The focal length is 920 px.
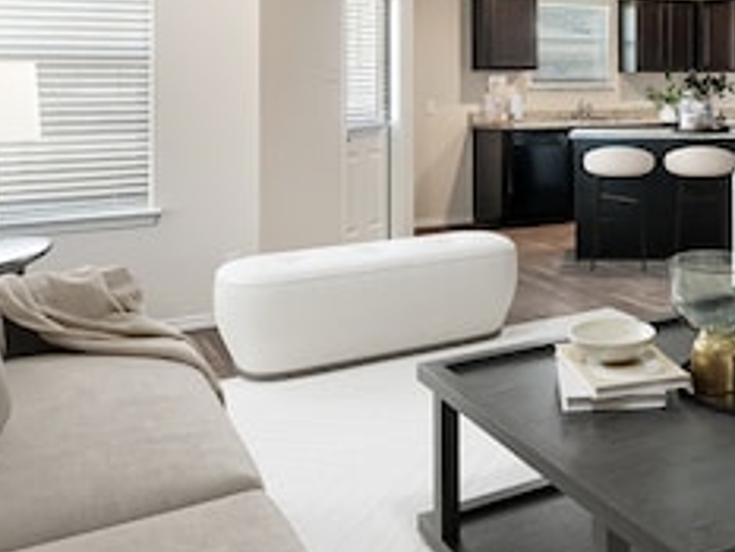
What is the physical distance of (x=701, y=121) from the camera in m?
6.24

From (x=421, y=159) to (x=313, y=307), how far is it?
4345 millimetres

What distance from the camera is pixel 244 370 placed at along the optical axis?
4.10 metres

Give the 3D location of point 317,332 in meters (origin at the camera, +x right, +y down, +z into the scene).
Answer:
(-0.17, 0.22, 3.98)

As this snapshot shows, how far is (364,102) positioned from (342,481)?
386cm

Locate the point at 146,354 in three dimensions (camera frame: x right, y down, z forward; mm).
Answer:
(-559, 200, 2768)

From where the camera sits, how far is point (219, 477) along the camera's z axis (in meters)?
1.96

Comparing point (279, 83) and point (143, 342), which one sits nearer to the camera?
point (143, 342)

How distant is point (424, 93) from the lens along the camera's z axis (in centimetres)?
801

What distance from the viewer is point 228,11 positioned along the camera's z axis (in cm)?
497

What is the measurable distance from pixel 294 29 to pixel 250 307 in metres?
2.01

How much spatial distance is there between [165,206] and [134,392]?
2711mm

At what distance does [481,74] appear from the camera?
26.7ft

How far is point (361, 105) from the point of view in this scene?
6.40 m

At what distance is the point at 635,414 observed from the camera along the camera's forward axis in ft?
6.87

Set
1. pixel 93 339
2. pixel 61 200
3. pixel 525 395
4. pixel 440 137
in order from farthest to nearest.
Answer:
pixel 440 137
pixel 61 200
pixel 93 339
pixel 525 395

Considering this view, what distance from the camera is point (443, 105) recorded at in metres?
8.07

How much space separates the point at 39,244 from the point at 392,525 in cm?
190

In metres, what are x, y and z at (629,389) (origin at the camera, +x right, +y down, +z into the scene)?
(0.61, 0.27, 2.10)

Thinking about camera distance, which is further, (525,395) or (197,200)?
(197,200)

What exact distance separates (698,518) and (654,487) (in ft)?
0.49

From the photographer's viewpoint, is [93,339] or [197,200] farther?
[197,200]

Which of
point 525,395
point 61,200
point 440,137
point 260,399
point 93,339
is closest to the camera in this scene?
point 525,395
